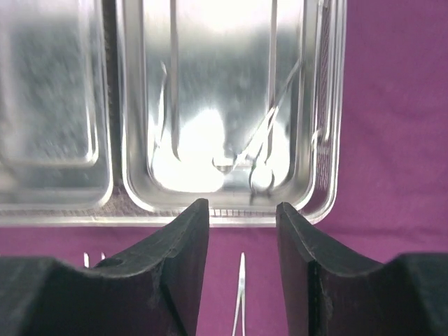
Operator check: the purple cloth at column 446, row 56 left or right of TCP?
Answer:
Right
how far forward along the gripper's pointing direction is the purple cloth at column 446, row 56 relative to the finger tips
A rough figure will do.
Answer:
Approx. 189 mm
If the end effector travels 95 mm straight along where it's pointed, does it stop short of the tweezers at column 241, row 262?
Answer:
No
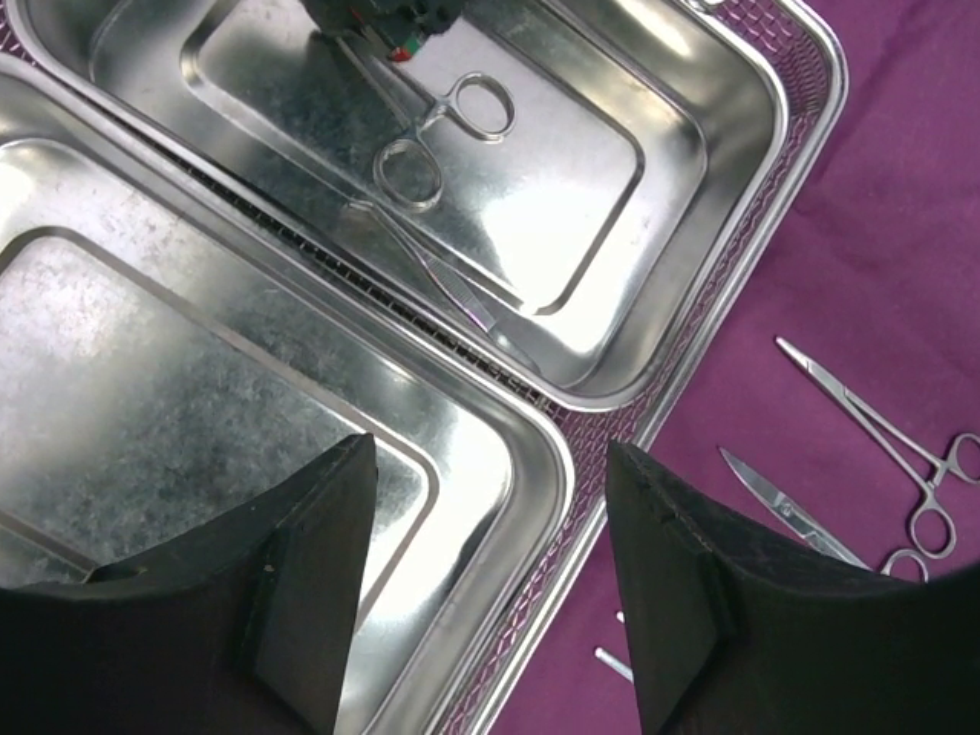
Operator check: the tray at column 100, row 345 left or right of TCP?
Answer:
Left
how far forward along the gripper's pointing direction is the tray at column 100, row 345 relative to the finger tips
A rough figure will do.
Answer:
Approx. 73 mm
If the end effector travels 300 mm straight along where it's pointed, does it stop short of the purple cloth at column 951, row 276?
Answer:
No
